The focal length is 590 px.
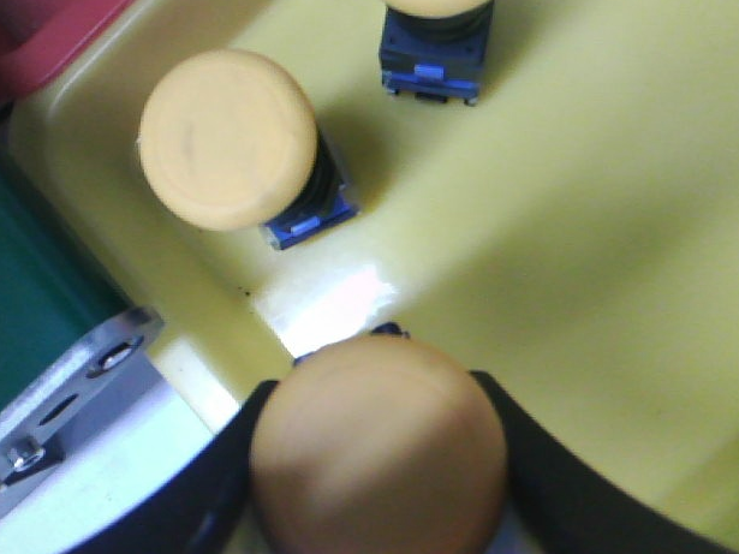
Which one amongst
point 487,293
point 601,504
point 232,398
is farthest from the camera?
point 487,293

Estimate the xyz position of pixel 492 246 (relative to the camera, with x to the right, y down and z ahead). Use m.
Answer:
(0.040, -0.010, 0.195)

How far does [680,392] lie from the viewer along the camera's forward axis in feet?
0.614

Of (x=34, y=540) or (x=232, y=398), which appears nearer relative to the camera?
(x=232, y=398)

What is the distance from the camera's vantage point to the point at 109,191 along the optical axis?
0.621 ft

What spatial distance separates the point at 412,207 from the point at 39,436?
12.7 centimetres

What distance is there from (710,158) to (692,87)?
0.076 feet

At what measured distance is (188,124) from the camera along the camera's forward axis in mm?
125

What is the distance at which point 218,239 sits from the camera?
0.672 ft

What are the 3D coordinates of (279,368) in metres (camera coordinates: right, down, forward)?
(-0.030, 0.030, 0.195)

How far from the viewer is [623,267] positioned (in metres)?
0.190

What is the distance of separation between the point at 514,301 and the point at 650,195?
0.177ft

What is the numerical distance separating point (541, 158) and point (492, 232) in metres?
0.029

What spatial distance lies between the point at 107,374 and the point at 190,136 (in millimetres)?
70

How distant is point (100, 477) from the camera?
0.211 m

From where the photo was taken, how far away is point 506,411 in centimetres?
9.8

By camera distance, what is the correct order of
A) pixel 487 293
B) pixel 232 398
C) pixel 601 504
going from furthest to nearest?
pixel 487 293 > pixel 232 398 > pixel 601 504

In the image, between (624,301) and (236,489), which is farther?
(624,301)

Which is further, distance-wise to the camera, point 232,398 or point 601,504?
point 232,398

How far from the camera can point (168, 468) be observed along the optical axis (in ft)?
0.683

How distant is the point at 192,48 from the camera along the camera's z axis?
197mm

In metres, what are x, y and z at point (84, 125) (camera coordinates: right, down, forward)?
(-0.090, -0.048, 0.187)

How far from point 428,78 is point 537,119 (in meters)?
0.044
